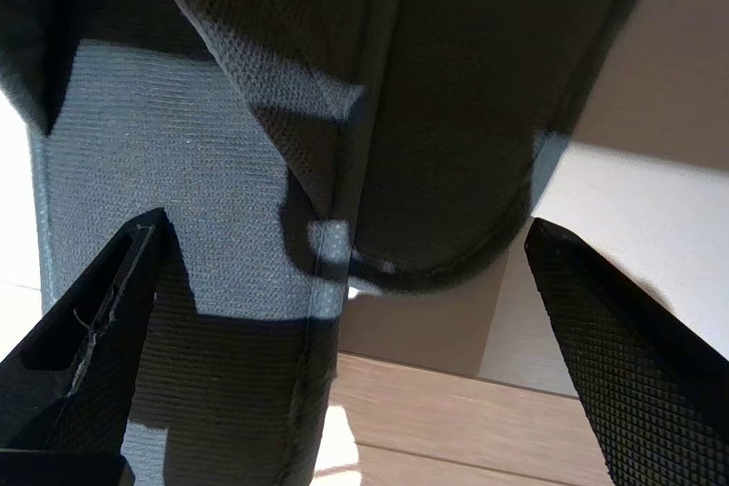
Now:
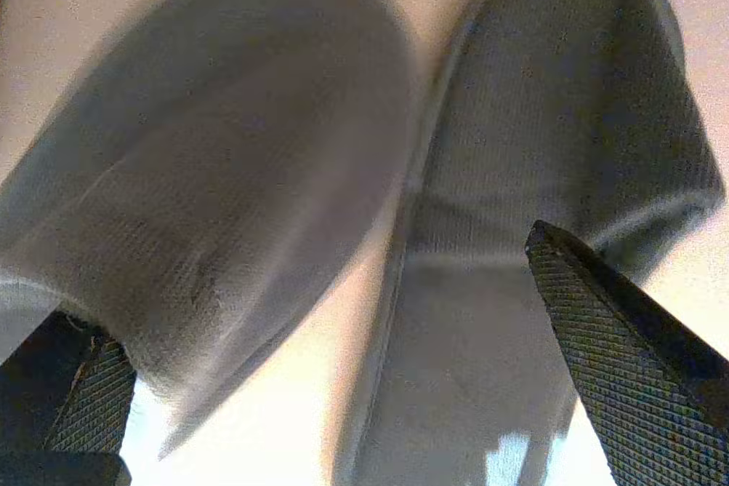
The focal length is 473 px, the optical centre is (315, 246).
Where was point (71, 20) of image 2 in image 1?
out of view
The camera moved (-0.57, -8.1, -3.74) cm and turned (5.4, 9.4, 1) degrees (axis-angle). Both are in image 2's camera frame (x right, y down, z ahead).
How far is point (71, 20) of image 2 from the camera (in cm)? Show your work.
In image 1: out of view, so can't triangulate
Estimated depth ≈ 16.5 cm
